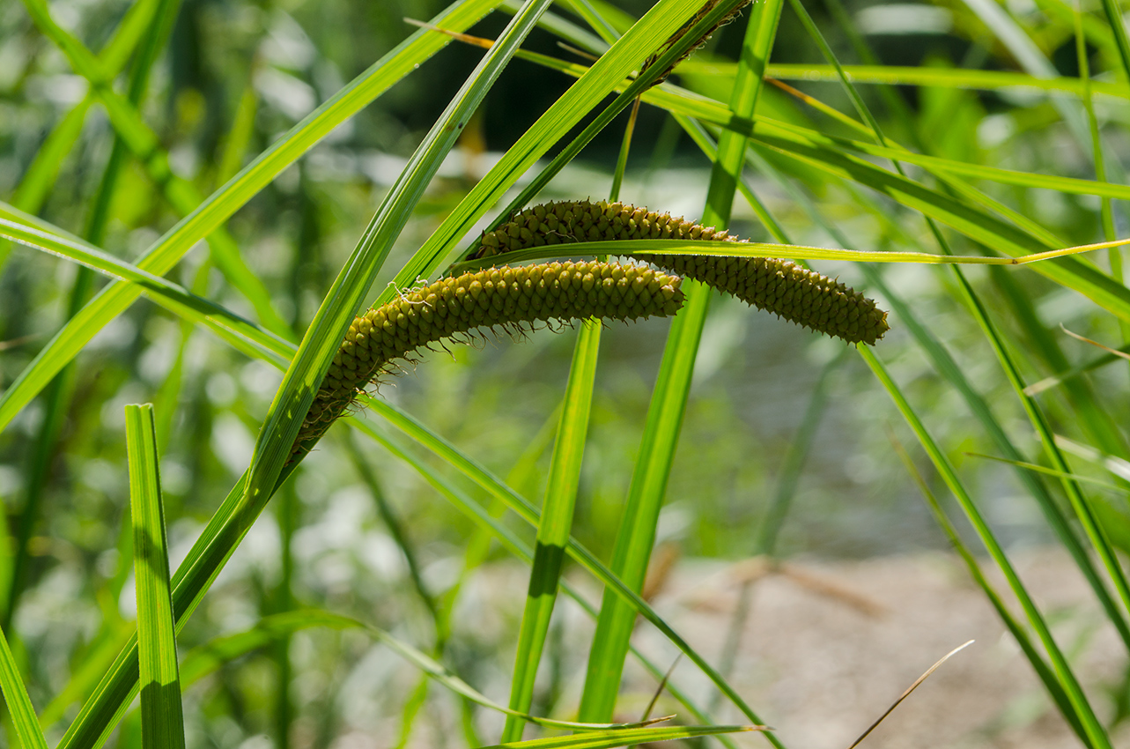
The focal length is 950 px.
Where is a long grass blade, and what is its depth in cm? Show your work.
Position in the image: (553, 523)
Edge pixels: (512, 740), (594, 320)
Size in the image = √((594 - 512)² + (740 - 320)²) = 428 px
Actual size ≈ 6.3 cm
Depth = focal length × actual size / size in the image = 950 × 6.3 / 428 = 14.0 cm
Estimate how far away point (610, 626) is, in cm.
15.7
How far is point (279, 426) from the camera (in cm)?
10.7
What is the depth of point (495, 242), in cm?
11.6
